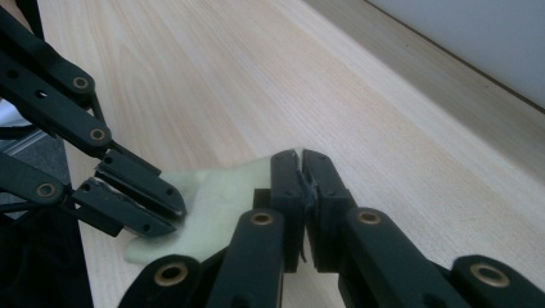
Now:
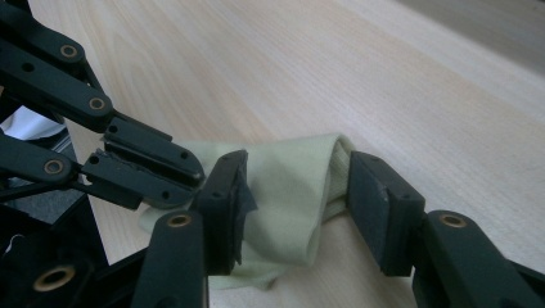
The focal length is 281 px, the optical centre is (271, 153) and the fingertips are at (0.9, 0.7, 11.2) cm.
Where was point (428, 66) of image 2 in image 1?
[400, 120]
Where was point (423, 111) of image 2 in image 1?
[392, 158]
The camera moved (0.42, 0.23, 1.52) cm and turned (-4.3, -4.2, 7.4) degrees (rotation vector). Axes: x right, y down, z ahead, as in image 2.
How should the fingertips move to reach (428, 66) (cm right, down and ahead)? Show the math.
In image 1: (400, 120)
Lens distortion: small, but there's too little parallax to triangulate reliably
Depth by eye ≈ 13.2 cm
Right of the camera = (x - centre x) · depth / focal length = (428 - 271) · 13.2 / 281 = 7.4 cm
Down from the camera = (y - centre y) · depth / focal length = (66 - 153) · 13.2 / 281 = -4.1 cm
Offset = (right, down, depth) - fingertips = (7.4, -4.1, 13.2) - (0.9, 0.7, 11.2) = (6.5, -4.8, 2.0) cm
Would closing now pinch that exact spot? no
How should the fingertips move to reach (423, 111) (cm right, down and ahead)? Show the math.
In image 1: (392, 158)
Lens distortion: small
Corrected for the turn = (392, 158) rotated by (4.3, 4.2, -7.4) degrees = (416, 119)
Shift in y = 119 - 111 = 8 px, too small to triangulate
Depth by eye ≈ 12.4 cm
Right of the camera = (x - centre x) · depth / focal length = (423 - 271) · 12.4 / 281 = 6.7 cm
Down from the camera = (y - centre y) · depth / focal length = (111 - 153) · 12.4 / 281 = -1.9 cm
Offset = (right, down, depth) - fingertips = (6.7, -1.9, 12.4) - (0.9, 0.7, 11.2) = (5.8, -2.6, 1.2) cm
Would closing now pinch that exact spot? no
